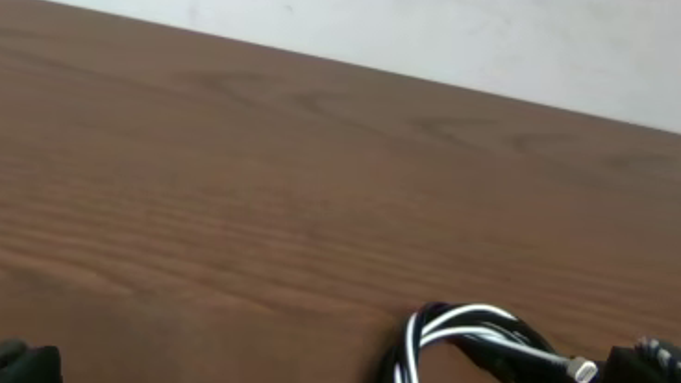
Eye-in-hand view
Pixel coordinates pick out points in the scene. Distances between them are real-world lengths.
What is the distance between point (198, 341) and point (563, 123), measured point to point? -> 46.0 centimetres
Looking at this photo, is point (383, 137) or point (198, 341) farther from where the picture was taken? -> point (383, 137)
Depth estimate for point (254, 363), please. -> 29.0 centimetres
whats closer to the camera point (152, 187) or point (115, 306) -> point (115, 306)
